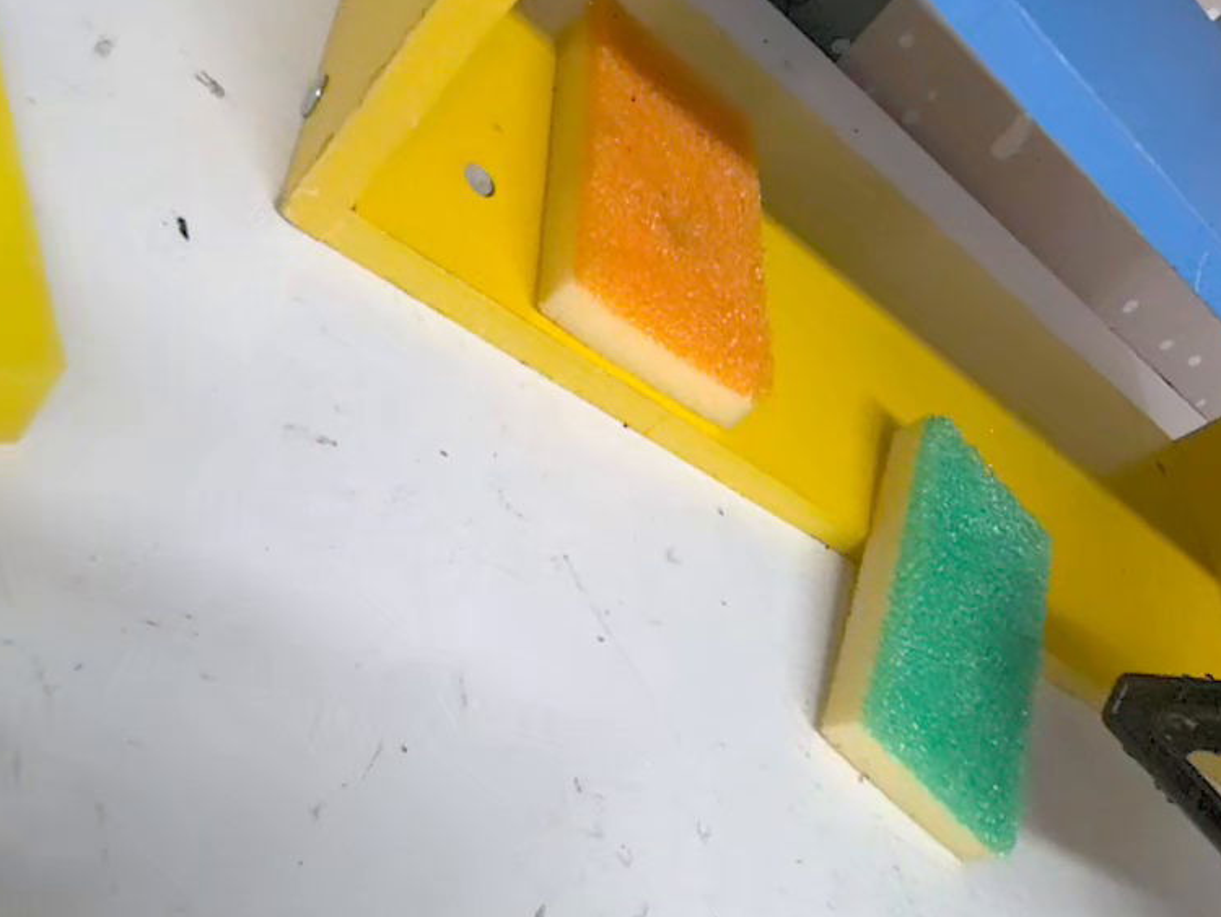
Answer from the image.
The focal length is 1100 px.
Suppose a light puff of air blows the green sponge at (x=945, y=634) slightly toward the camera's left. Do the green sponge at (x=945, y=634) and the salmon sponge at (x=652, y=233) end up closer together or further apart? Closer together
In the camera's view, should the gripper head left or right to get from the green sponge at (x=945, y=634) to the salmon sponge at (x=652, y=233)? Left
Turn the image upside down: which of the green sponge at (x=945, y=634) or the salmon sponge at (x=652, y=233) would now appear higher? The green sponge
